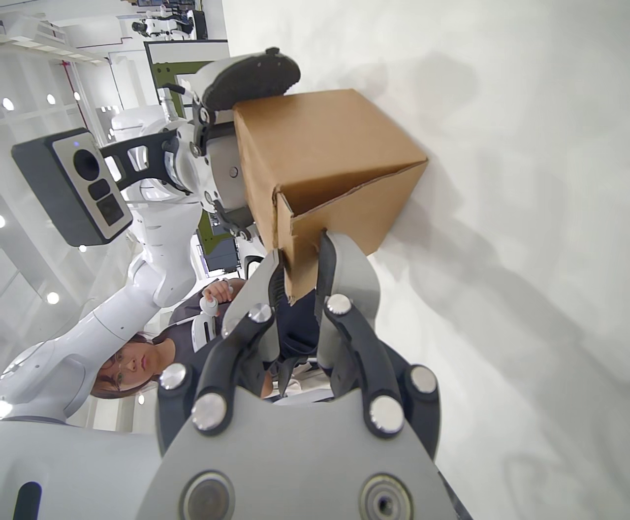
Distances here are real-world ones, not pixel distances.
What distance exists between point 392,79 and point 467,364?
166mm

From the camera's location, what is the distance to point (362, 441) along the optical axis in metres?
0.052

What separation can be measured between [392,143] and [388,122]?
2.1 centimetres

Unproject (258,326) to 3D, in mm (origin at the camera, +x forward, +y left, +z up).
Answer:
(80, 17, -27)

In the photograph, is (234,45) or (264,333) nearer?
(264,333)

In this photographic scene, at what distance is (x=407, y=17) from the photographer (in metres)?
0.103

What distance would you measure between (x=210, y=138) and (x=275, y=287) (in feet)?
0.381

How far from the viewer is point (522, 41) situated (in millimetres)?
67

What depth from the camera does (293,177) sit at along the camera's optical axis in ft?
0.343

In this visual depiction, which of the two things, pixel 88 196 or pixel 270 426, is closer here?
pixel 270 426

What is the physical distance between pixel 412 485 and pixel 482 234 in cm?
9.9

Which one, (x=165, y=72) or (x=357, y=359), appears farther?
(x=165, y=72)

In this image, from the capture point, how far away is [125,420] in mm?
3418

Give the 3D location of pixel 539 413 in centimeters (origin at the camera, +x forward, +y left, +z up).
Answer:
(9.3, -10.7, -7.5)

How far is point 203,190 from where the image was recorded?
20.1cm

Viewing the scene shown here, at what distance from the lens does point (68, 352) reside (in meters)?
0.399

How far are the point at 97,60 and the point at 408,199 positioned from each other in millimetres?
7731

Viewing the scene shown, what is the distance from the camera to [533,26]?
0.063m

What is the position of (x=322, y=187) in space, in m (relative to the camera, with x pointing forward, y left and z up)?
(0.108, -0.007, 0.028)

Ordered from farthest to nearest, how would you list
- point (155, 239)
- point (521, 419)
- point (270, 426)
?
point (155, 239), point (521, 419), point (270, 426)

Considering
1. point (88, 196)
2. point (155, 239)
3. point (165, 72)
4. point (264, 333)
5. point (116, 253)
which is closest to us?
point (264, 333)

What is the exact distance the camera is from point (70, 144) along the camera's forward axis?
0.402ft

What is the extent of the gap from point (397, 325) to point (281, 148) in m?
0.157
